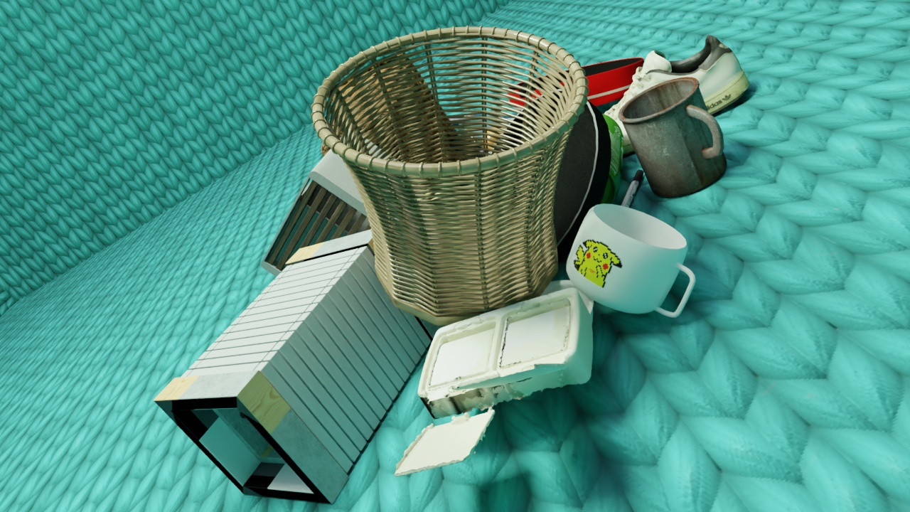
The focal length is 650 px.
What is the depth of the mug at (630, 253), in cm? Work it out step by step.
Edges: (573, 241), (692, 287)
Actual size ~ 11.3 cm
Size in the image = sqrt((692 - 573)**2 + (287 - 241)**2) = 128 px
Distance = focal length * actual size / size in the image = 650 * 11.3 / 128 = 57.4 cm
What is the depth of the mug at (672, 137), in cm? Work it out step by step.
Edges: (651, 86), (700, 191)
Actual size ~ 12.7 cm
Size in the image = sqrt((700 - 651)**2 + (191 - 86)**2) = 116 px
Distance = focal length * actual size / size in the image = 650 * 12.7 / 116 = 71.2 cm
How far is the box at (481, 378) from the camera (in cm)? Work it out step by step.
Edges: (396, 467), (592, 340)
Actual size ~ 18.2 cm
Size in the image = sqrt((592 - 396)**2 + (467 - 340)**2) = 234 px
Distance = focal length * actual size / size in the image = 650 * 18.2 / 234 = 50.6 cm
